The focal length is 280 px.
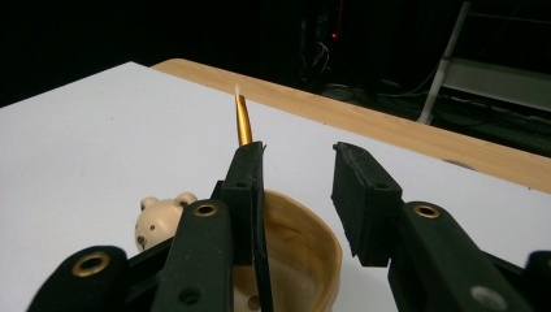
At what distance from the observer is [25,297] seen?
7.37 inches

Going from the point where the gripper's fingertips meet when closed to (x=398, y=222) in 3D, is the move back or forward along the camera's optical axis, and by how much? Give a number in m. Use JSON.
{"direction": "back", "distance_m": 0.040}

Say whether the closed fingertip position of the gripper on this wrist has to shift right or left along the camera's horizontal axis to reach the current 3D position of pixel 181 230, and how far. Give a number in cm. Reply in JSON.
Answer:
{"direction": "left", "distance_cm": 3.0}

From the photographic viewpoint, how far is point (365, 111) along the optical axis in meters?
0.400

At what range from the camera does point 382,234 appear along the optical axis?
7.8 centimetres

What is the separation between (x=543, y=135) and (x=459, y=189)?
5.897 feet

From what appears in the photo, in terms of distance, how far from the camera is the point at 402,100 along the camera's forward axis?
5.651 feet

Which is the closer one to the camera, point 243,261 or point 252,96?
point 243,261

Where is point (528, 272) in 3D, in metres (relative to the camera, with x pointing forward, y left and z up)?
(0.056, -0.051, -0.023)

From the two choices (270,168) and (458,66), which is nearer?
(270,168)

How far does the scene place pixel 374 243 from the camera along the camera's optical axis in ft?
0.258

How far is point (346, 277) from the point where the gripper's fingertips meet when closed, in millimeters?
116

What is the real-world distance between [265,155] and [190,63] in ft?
1.164

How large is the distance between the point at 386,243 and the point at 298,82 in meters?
1.571

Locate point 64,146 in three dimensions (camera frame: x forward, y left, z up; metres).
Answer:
(0.319, 0.240, 0.011)

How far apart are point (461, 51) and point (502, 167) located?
1.256 meters

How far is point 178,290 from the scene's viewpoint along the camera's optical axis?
0.155 ft

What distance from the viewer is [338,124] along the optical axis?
371 mm

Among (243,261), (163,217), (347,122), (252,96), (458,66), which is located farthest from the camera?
(458,66)

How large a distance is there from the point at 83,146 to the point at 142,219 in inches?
10.61

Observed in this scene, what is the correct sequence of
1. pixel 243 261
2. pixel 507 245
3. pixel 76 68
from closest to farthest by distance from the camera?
pixel 243 261, pixel 507 245, pixel 76 68

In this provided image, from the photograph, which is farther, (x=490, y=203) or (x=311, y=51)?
(x=311, y=51)

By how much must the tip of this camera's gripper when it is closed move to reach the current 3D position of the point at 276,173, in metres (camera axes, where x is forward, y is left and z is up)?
(0.165, 0.008, -0.011)

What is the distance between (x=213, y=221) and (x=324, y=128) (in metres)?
0.285

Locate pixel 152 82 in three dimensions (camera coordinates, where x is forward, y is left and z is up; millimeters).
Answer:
(446, 194, 116)

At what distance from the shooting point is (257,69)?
1.378m

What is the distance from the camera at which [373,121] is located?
37.6 centimetres
